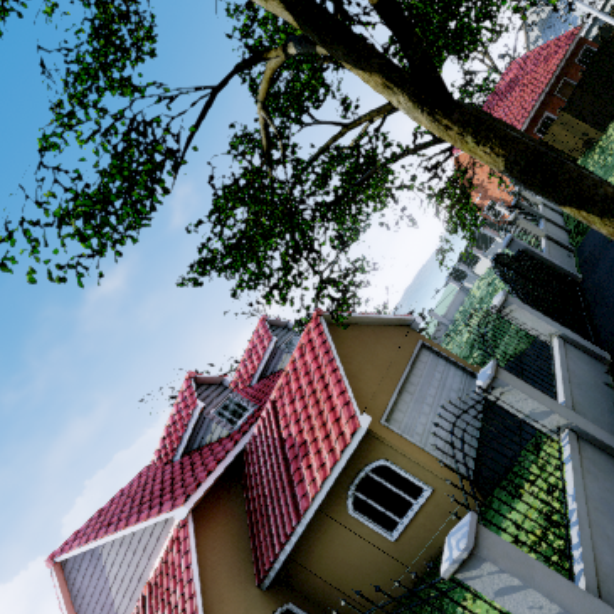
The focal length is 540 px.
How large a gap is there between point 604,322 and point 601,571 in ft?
25.2

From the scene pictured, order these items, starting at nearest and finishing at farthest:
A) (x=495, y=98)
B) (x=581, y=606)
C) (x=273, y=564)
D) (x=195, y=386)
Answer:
1. (x=581, y=606)
2. (x=273, y=564)
3. (x=195, y=386)
4. (x=495, y=98)

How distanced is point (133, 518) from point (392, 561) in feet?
25.8

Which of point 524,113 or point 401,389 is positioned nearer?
point 401,389

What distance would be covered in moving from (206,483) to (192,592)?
3.10m

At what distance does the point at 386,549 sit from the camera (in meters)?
13.6

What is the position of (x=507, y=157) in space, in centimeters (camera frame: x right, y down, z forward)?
(246, -182, 626)

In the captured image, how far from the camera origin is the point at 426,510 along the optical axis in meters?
12.8

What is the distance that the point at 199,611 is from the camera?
13.7 m

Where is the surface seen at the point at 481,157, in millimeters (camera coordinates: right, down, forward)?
(2199, -1861, 6439)

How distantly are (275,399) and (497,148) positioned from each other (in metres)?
12.1

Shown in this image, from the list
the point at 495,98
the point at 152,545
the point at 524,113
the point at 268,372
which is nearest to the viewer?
the point at 152,545

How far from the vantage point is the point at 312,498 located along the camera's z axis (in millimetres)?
13178

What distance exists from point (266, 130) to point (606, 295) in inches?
349

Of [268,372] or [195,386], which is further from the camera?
[268,372]

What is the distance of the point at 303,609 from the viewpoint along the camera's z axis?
14965mm

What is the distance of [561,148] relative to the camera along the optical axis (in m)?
28.2

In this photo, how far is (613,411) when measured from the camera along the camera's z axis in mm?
8281

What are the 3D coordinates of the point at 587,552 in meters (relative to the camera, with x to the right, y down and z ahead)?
(2.86, 2.48, 5.19)

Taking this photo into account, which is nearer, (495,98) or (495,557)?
(495,557)

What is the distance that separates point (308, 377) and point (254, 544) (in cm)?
514

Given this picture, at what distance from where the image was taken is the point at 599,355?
9.91m

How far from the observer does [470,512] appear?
4754mm
